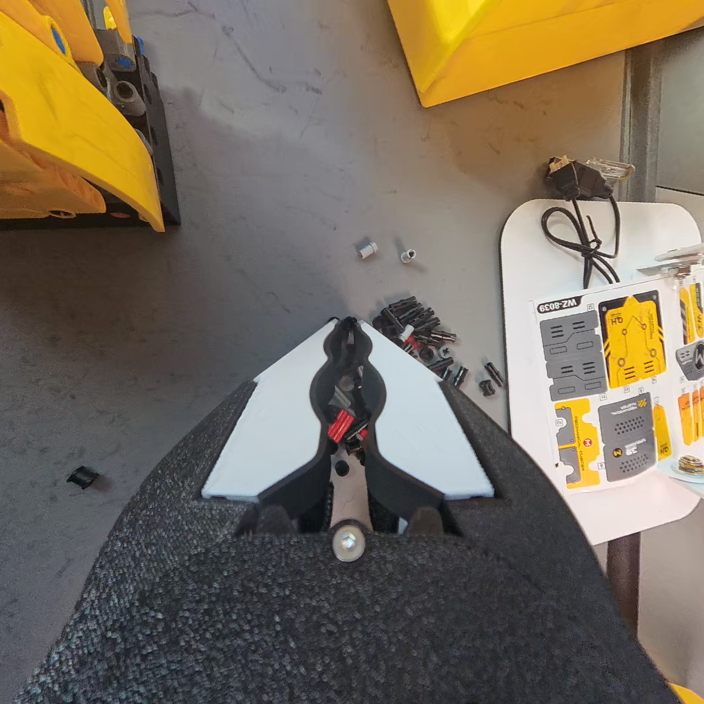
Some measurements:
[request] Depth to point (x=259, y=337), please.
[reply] 152mm
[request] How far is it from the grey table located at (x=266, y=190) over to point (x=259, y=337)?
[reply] 75mm
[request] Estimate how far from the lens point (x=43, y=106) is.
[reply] 61mm
